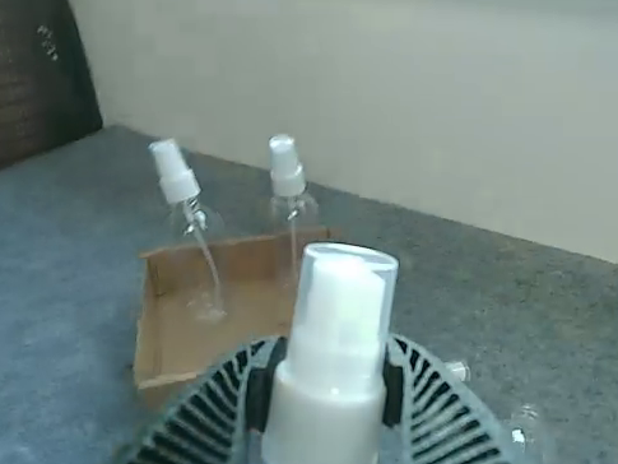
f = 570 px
Q: distance camera the spot at (503, 75)
Use a full sentence.
A: The range from the camera to the spot at (503, 75) is 44.3 centimetres.
Q: How much distance separates the camera from the spot at (49, 14)? Use a full sentence.
A: The depth of the spot at (49, 14) is 71.2 centimetres.
Q: If you stretched a string from the spot at (49, 14) straight to the spot at (27, 195), how long would it be? Use a full sentence.
A: The straight-line distance between the spot at (49, 14) and the spot at (27, 195) is 22.7 centimetres.
Q: How far off is the spot at (116, 8) from whoever took this picture? Use a full sentence.
A: The camera's distance to the spot at (116, 8) comes out to 67.1 centimetres.
Q: Quick one: depth of the spot at (337, 23)? Use a full sentence.
A: Along the camera's viewing axis, the spot at (337, 23) is 50.9 centimetres out.
